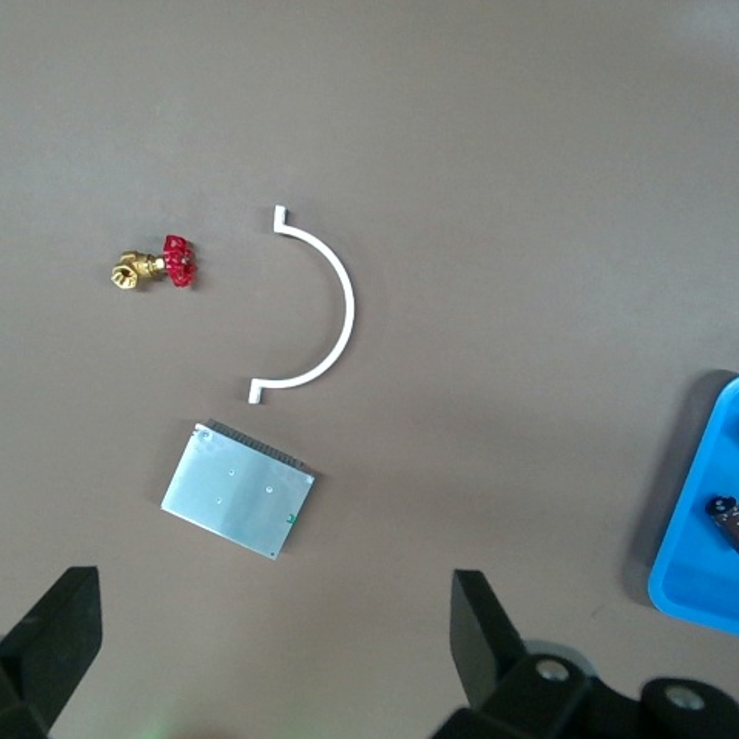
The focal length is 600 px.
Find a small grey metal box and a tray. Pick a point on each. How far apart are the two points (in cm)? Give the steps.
Small grey metal box: at (237, 488), depth ≈ 60.0 cm
Tray: at (702, 584), depth ≈ 63.4 cm
Gap in the image plane ≈ 50.6 cm
Depth gap = 63.4 − 60.0 = 3.4 cm
Total distance = √(gap in the image plane² + depth gap²) = √(50.6² + 3.4²) = 50.7 cm
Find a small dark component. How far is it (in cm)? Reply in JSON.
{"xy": [736, 527], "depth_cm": 59.3}
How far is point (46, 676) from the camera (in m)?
0.122
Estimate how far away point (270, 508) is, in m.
0.602
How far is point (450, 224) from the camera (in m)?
0.595
